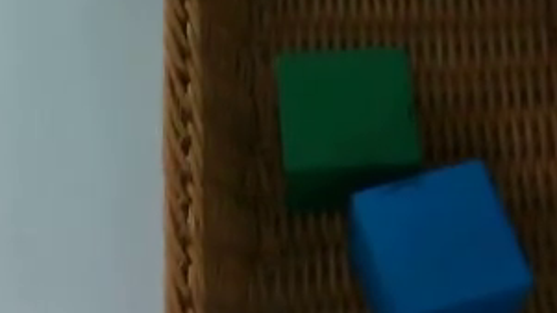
<question>Suppose the blue cube at (439, 263) stays put and the green cube at (345, 100) is blown away from it. Would the green cube at (345, 100) drift to the right in the photo?
A. no B. yes</question>
<answer>A</answer>
<question>If a scanner read this picture from top to bottom, which of the green cube at (345, 100) or the blue cube at (439, 263) would get scanned last?
A. the green cube B. the blue cube</question>
<answer>B</answer>
<question>Moving the center of a region of interest from the green cube at (345, 100) over to the blue cube at (439, 263), is the horizontal move to the left or right?
A. right B. left</question>
<answer>A</answer>
